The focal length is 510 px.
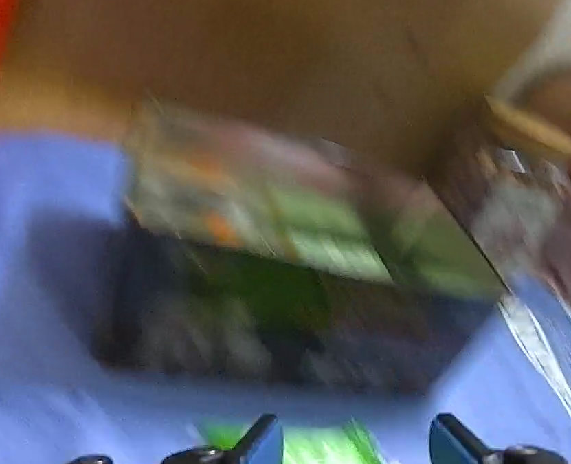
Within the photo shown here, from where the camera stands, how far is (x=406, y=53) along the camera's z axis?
1.310ft

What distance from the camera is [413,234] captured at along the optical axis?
0.35m

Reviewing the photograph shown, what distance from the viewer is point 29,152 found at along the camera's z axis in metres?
0.33

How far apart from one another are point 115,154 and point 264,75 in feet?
0.43

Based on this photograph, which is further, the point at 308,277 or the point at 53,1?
the point at 53,1

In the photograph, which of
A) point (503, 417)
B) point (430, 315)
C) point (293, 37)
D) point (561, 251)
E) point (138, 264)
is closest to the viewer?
point (138, 264)

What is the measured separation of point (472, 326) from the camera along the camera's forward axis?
0.25m

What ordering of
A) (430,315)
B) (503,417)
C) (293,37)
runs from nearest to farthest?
(430,315) < (503,417) < (293,37)

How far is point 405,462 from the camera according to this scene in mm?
241

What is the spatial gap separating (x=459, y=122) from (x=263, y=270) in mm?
317

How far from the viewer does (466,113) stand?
44.3 cm

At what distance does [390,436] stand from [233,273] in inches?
5.09

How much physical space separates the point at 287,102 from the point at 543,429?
0.32 metres

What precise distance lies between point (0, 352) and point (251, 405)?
0.407 ft

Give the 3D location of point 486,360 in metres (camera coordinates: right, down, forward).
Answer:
(0.146, 0.092, 0.342)

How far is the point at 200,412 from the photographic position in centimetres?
22.3

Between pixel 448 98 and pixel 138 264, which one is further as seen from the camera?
pixel 448 98

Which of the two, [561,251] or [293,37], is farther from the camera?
[561,251]

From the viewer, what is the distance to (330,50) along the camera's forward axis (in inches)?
15.37

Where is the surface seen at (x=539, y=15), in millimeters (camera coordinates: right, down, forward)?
(212, -200, 383)

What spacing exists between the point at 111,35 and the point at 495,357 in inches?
14.81

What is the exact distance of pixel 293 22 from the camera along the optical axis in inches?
14.63

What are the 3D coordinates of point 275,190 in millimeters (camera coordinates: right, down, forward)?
(-6, -27, 328)
